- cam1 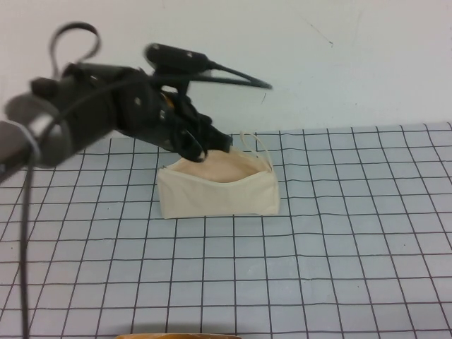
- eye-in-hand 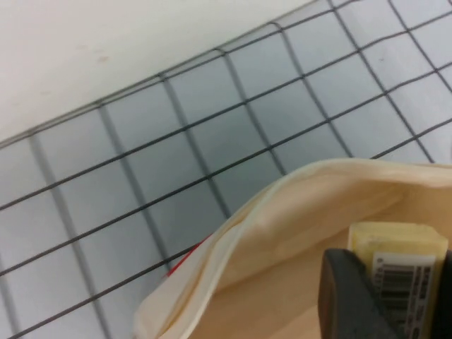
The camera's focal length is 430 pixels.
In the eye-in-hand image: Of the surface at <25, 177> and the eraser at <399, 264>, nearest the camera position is the eraser at <399, 264>.
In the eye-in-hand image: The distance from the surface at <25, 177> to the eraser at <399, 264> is 26.6 centimetres.
